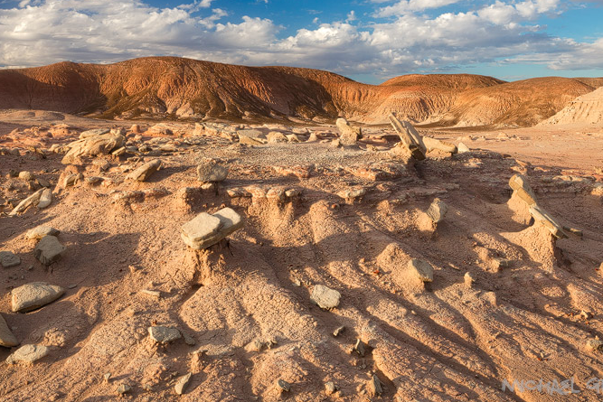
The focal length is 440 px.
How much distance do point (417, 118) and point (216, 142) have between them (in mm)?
69907

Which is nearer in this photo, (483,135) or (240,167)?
(240,167)

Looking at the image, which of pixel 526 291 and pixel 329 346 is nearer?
pixel 329 346

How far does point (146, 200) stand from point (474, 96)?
74.0 metres

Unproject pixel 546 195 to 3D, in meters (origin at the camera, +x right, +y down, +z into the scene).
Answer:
(4.92, -0.14, 9.26)

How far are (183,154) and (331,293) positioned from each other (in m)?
4.29

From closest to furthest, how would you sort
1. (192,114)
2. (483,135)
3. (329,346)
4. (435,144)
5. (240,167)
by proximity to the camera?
(329,346) < (240,167) < (435,144) < (483,135) < (192,114)

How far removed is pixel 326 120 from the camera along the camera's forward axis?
2995 inches

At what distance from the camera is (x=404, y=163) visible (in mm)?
8095

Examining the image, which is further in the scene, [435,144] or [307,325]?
[435,144]

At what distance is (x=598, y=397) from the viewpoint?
4.86 m

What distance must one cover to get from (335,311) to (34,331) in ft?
11.4

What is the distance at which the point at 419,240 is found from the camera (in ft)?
22.6

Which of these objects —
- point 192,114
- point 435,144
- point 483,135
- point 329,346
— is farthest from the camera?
point 192,114

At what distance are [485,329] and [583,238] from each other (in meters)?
3.60

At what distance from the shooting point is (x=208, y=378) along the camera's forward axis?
4.39 meters

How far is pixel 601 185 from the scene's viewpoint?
31.2 feet

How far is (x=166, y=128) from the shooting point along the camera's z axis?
560 inches

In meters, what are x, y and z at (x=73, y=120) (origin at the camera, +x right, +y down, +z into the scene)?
(-22.15, -7.81, 41.20)

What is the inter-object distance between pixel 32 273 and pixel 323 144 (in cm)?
632

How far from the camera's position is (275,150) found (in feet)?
28.8

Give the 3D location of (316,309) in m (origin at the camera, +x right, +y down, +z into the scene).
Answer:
(0.17, 1.30, 5.50)

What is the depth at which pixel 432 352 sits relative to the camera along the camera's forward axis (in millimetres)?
5133
